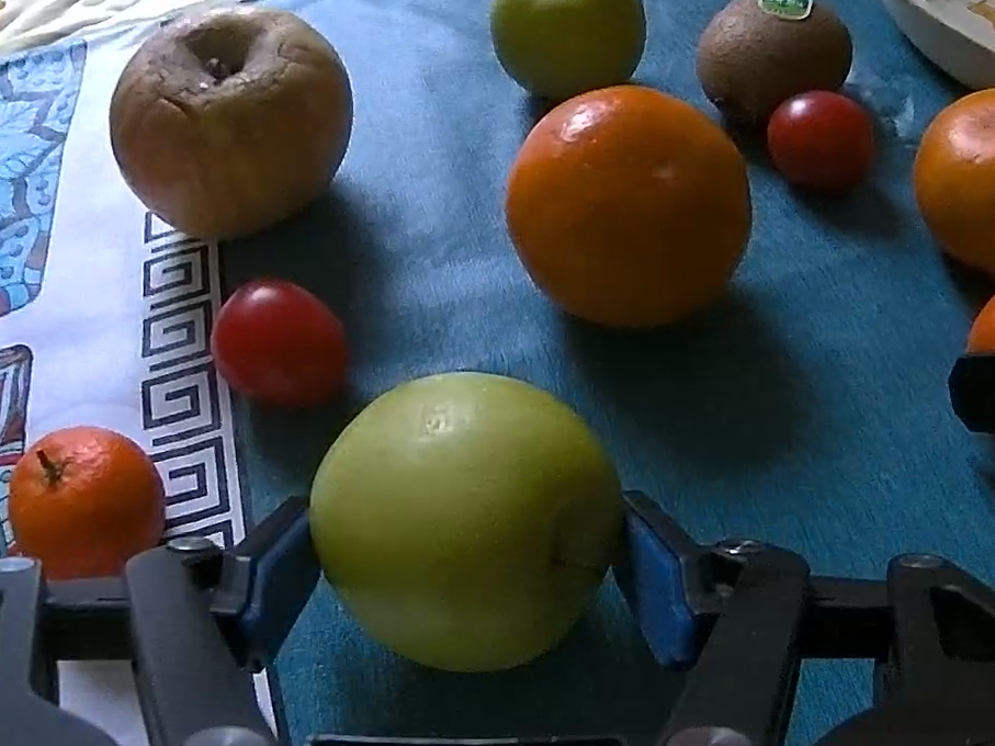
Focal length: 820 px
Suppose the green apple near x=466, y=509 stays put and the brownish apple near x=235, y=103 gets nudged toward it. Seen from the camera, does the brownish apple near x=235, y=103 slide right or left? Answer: Right
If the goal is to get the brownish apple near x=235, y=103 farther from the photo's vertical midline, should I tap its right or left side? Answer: Right
